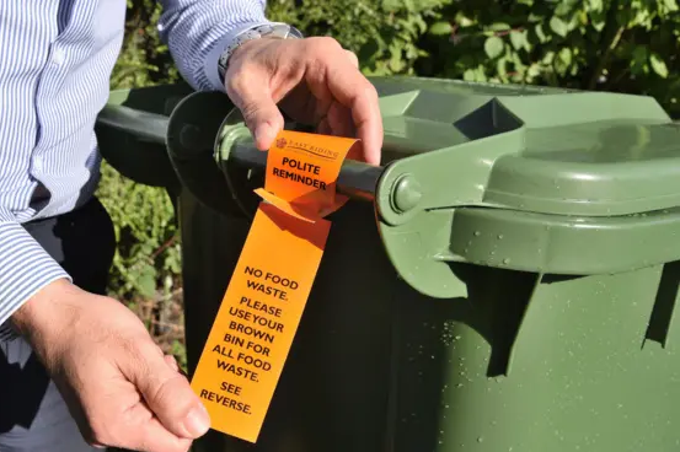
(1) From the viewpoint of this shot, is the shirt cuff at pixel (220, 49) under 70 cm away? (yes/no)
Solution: No.
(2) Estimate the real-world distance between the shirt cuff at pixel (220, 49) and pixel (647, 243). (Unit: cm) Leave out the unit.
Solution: 39
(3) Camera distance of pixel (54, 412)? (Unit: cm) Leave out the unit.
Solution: 120
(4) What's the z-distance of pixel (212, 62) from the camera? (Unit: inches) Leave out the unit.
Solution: 44
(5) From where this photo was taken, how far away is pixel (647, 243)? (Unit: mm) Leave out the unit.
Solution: 906
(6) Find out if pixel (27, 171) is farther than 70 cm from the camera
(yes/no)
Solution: Yes.
